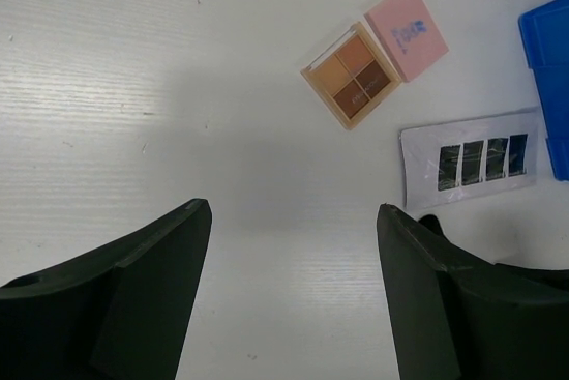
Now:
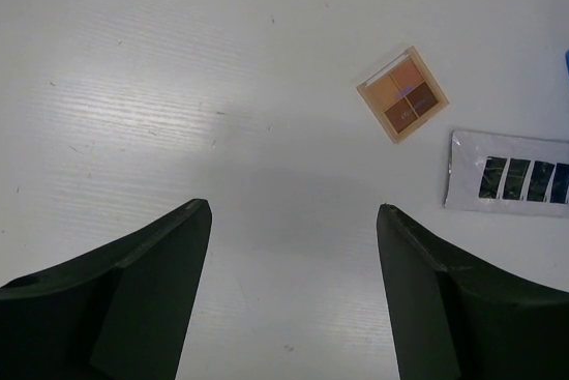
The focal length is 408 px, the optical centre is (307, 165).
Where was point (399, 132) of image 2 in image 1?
[351, 117]
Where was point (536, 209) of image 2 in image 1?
[495, 187]
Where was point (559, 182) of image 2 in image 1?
[515, 155]
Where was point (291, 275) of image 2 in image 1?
[247, 282]
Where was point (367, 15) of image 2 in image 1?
out of view
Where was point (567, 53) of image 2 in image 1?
[520, 18]
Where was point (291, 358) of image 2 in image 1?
[255, 365]
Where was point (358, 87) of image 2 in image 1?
[302, 71]
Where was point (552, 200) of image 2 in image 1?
[511, 173]
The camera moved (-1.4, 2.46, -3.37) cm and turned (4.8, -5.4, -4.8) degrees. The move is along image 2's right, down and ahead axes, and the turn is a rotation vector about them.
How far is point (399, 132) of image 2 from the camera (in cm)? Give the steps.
Same point in image 1: (351, 117)
Lens distortion: small
Corrected for the turn = (351, 117) rotated by (-4.8, 5.4, 4.8) degrees = (392, 156)
Disparity in y = 156 - 132 = 24 px
Pixels from centre = 156 - 165 = -9 px
Depth = (focal length · move down - pixels from centre · move ahead) / disparity = (408 · 2.46 - (-9) · (-3.37)) / 24 = (1003.68 - 30.33) / 24 = 973.35 / 24 = 40.6 cm
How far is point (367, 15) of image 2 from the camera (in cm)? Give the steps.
Same point in image 1: out of view, so can't triangulate
Estimated depth ≈ 38.2 cm
